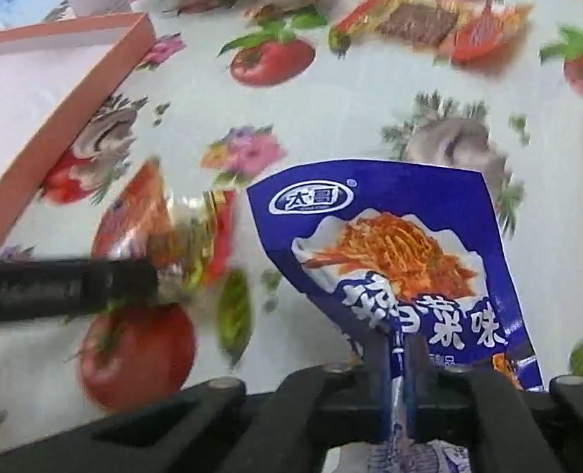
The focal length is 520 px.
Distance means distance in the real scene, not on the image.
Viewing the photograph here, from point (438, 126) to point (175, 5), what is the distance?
13.46 inches

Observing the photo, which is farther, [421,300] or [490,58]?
[490,58]

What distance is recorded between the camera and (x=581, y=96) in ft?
1.012

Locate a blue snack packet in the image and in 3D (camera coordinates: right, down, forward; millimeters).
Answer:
(403, 264), at (32, 8, 148)

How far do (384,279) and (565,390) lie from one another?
7.1 cm

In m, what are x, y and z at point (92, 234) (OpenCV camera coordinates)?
(-0.128, -0.001, 0.316)

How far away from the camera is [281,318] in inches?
9.87

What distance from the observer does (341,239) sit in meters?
0.155

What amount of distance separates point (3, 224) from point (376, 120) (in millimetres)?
269

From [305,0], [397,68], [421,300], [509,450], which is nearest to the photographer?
[509,450]

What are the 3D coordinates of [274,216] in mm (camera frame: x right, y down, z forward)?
(-5, -6, 165)

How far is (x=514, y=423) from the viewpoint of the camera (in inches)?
2.77

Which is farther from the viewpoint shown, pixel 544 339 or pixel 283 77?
pixel 283 77

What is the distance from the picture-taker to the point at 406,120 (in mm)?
323

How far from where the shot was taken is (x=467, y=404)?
0.085 meters

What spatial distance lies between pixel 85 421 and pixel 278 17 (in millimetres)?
364

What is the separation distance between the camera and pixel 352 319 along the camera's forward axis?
0.143 metres

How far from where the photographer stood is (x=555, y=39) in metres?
0.352
